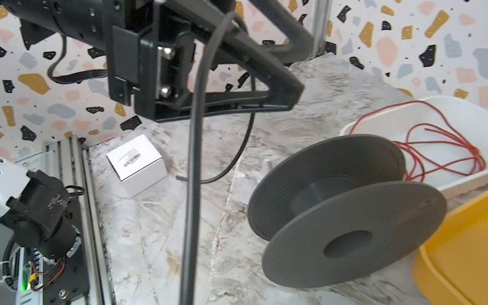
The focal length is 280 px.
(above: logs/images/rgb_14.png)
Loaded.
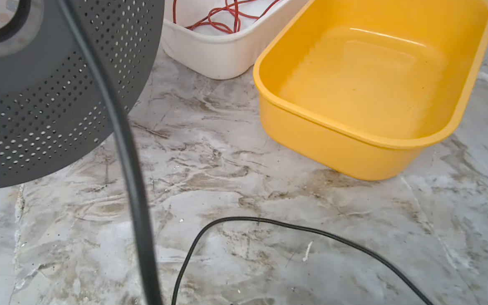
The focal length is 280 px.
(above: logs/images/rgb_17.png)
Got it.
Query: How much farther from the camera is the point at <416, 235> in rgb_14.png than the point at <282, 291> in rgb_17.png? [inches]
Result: 5.3 inches
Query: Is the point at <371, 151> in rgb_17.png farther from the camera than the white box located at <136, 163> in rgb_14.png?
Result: no
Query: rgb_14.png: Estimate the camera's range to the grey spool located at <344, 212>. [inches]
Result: 11.5 inches
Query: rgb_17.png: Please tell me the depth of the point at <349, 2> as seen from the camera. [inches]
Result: 15.7 inches
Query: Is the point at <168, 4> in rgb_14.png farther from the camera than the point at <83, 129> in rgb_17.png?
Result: no
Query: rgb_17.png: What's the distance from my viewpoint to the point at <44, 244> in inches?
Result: 9.1 inches
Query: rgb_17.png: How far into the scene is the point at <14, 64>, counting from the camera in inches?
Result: 5.0 inches
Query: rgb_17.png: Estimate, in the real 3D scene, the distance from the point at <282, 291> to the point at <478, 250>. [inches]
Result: 5.9 inches
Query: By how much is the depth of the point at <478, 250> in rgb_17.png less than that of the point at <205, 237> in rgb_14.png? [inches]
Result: 8.3 inches
